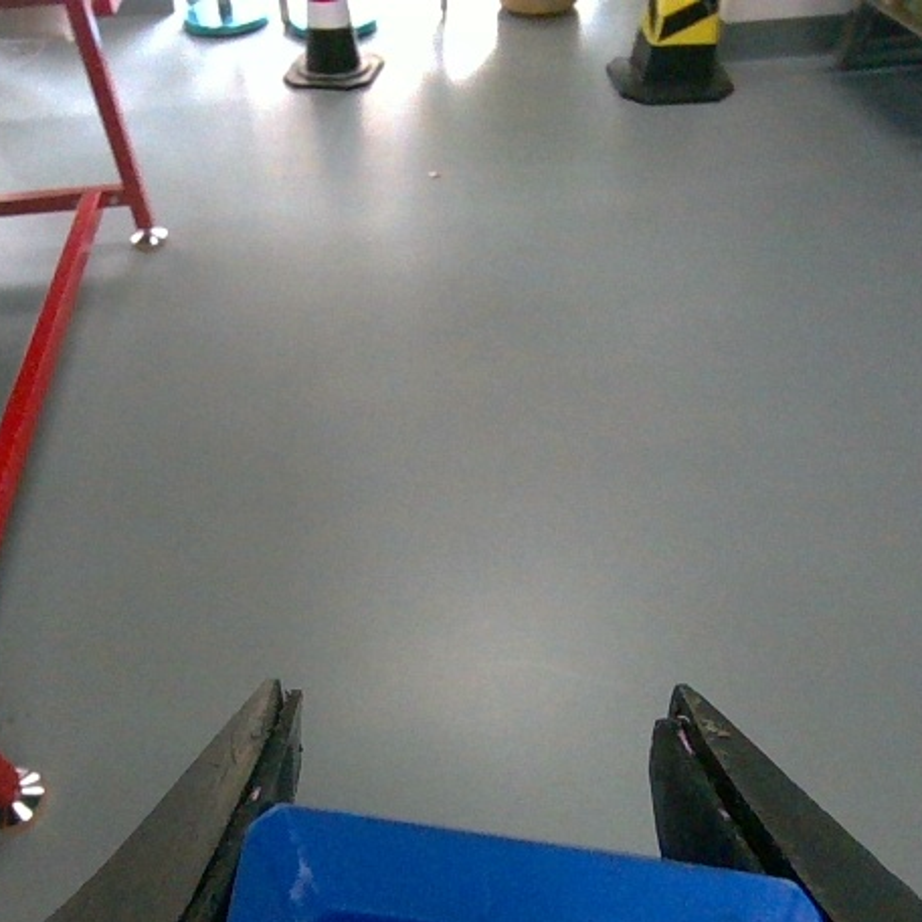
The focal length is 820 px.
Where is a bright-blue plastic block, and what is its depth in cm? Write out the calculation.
Position in the image: (338, 890)
Endpoints: (235, 888), (799, 888)
Apparent size = 799 − 235 = 564 px
True size ≈ 4.3 cm
Distance from the camera = focal length × true size / apparent size = 820 × 4.3 / 564 = 6.3 cm
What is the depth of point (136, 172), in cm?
179.5
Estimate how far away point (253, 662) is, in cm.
117.8
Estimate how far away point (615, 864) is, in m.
0.065
